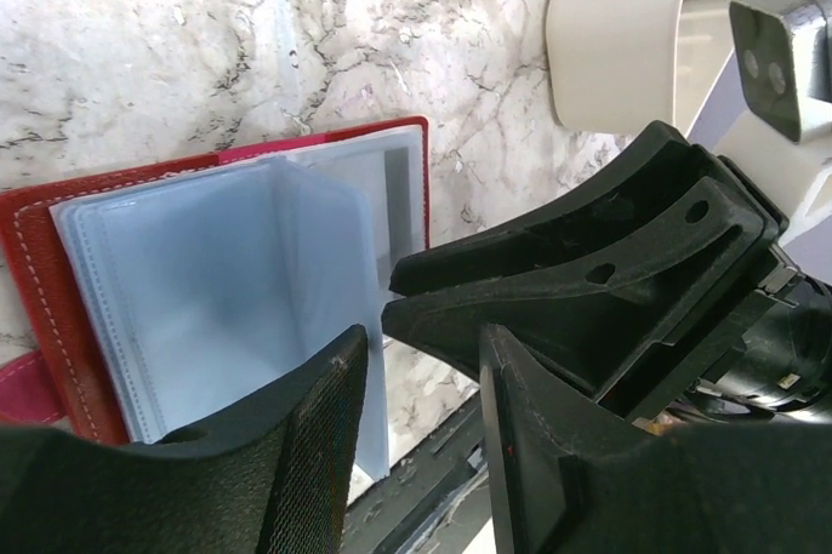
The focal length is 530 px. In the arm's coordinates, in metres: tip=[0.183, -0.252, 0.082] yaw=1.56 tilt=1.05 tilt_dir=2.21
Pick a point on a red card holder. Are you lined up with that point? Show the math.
Red card holder: at (52, 384)
Where the gripper would land if lowered straight down: (337, 307)
Gap right in the image ≈ -0.068 m
Gap up in the image ≈ -0.009 m
Image right, in the arm's axes = (cos(yaw), sin(yaw)) = (cos(1.56), sin(1.56)) = (0.011, 1.000)
Image up, in the arm's axes = (-sin(yaw), cos(yaw)) = (-1.000, 0.011)
Move = gap right * image right + gap up * image up = -0.068 * (0.011, 1.000) + (-0.009) * (-1.000, 0.011) = (0.008, -0.068) m
Target = tip + move = (0.183, -0.252) + (0.008, -0.068) = (0.191, -0.320) m
Length of the move = sqrt(0.008^2 + (-0.068)^2) = 0.068 m
Lined up (within 0.02 m)? 0.068 >= 0.02, so no
